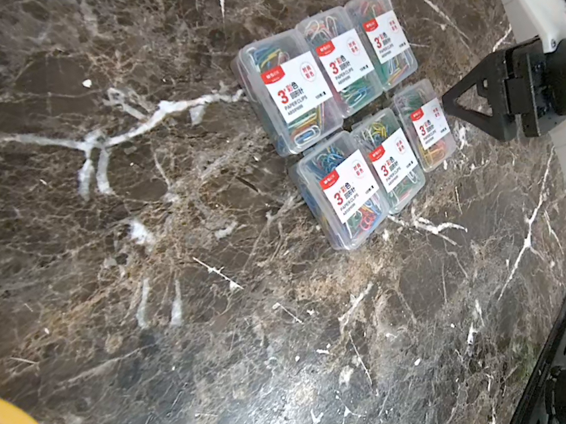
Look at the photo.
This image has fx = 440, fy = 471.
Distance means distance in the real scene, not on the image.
Measure how far pixel (301, 325) and pixel (57, 29) are from each other. Roughly is fine.
Answer:
0.21 m.
Which is closer to the camera if you compare pixel (421, 317) and pixel (57, 29)?
Answer:
Pixel (57, 29).
Is pixel (301, 325) in front of pixel (8, 113), as seen from the camera?
Answer:
Nope.
distance camera pixel (239, 268)
Roughly is fine.
Answer:
0.29 m.
What depth does the camera see pixel (21, 55) at? Roughly is fine.
Answer:
0.26 m.
what is distance between pixel (8, 113) and pixel (239, 268)
Roughly is fine.
Answer:
0.13 m.
Where along the depth axis is pixel (63, 152), counting from the camera? Roughly is fine.
Answer:
0.26 m.
